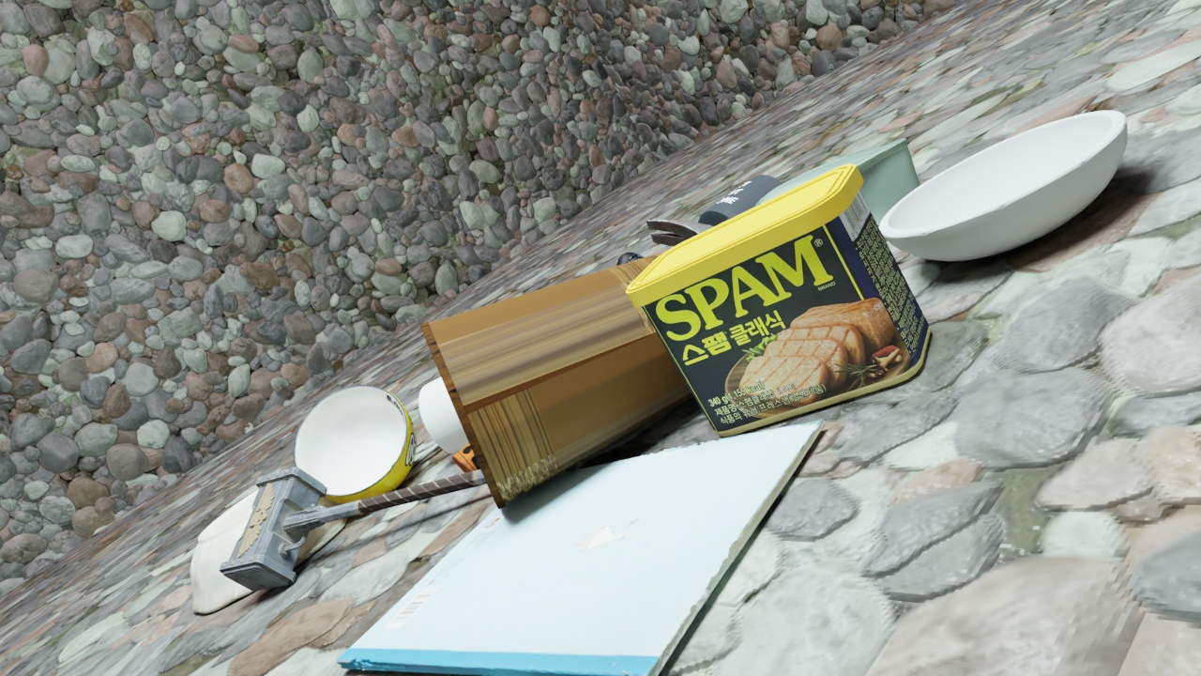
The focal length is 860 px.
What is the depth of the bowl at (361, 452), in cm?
85.0
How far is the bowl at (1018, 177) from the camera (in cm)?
53.9
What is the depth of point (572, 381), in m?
0.516
